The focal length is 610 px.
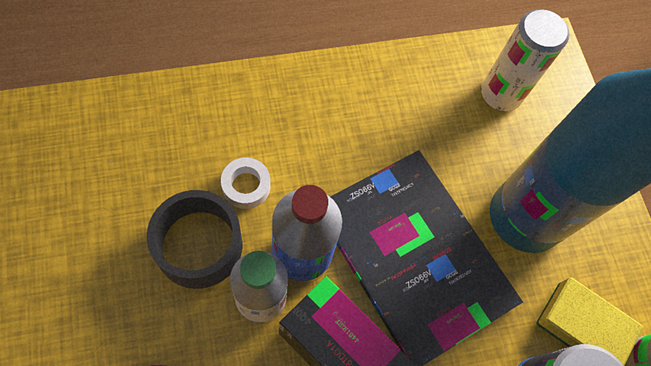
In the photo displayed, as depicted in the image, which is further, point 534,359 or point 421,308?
point 421,308

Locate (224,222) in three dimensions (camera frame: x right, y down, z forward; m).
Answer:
(-0.110, 0.043, 0.666)

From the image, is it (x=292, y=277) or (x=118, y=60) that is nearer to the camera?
(x=292, y=277)

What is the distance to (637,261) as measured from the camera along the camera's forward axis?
0.686 meters

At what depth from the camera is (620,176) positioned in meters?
0.481

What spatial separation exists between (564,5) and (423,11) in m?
0.397

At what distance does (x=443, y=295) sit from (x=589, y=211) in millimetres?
171

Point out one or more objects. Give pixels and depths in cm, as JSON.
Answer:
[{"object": "bottle", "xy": [259, 287], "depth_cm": 51.5}, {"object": "book", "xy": [420, 259], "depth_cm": 65.3}, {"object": "sponge", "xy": [588, 320], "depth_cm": 62.7}]

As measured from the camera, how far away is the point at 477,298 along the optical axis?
2.106 ft

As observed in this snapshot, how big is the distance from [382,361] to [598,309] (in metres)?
0.244

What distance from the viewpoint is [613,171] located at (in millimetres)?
479

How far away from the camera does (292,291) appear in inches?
25.34

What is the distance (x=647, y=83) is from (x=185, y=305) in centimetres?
46.3

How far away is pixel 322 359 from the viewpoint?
1.805ft

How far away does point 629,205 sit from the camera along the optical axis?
2.332ft

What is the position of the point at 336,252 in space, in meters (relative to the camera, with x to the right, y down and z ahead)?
(0.011, 0.075, 0.663)

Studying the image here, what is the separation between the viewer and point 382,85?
74.5 cm
